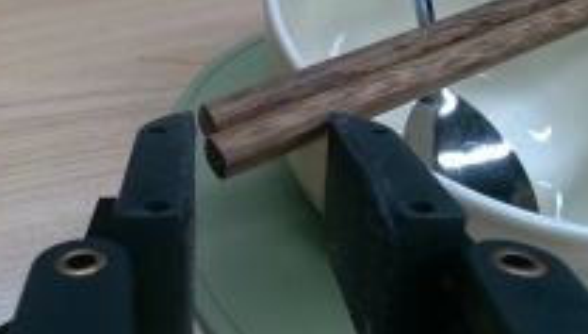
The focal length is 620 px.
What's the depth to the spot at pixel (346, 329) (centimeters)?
Depth: 16.5 centimeters.
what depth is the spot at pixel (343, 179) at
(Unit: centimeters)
About 9.6 centimeters.
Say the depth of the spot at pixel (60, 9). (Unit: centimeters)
About 22.3 centimeters from the camera.
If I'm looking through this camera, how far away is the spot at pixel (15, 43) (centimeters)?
It's roughly 20.8 centimeters from the lens.
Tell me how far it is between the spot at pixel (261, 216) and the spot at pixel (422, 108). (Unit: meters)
The distance is about 0.054 meters.
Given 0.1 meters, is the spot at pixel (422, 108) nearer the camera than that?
No.
